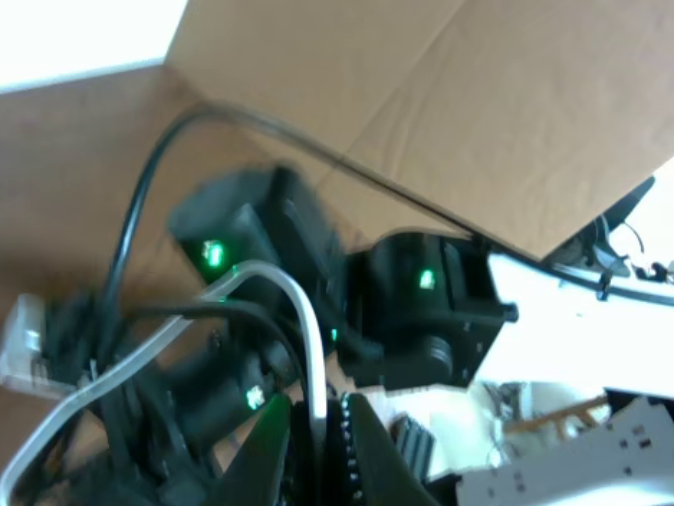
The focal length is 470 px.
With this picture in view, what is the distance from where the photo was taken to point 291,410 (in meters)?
0.085

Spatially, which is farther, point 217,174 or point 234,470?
point 217,174

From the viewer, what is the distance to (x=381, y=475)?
0.205 feet

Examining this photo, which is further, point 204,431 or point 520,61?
point 520,61

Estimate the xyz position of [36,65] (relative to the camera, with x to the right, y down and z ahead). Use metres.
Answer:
(-0.444, -0.277, 0.669)

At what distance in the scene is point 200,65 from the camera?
3.023 ft

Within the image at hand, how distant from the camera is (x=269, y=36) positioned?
0.853 m

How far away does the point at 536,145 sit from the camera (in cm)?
79.8

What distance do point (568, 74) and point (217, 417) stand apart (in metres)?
0.743

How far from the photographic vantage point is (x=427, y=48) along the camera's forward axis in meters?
0.781

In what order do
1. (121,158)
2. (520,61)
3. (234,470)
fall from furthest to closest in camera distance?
1. (520,61)
2. (121,158)
3. (234,470)

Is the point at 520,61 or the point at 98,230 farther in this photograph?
the point at 520,61

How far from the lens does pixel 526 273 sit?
0.269 m

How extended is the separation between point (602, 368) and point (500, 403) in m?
2.339

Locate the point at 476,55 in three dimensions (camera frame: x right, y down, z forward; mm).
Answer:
(225, -320, 764)

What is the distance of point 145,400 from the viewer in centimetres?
23.9

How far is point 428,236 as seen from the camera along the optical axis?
11.03 inches

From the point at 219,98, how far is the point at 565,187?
26.61 inches

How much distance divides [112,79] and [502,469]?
2.753ft

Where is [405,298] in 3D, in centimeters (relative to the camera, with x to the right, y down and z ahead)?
(3.5, 2.3, 24.3)

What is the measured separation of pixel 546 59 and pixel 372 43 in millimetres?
280

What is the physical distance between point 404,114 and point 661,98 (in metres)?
0.389

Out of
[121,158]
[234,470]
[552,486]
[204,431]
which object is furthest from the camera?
[121,158]
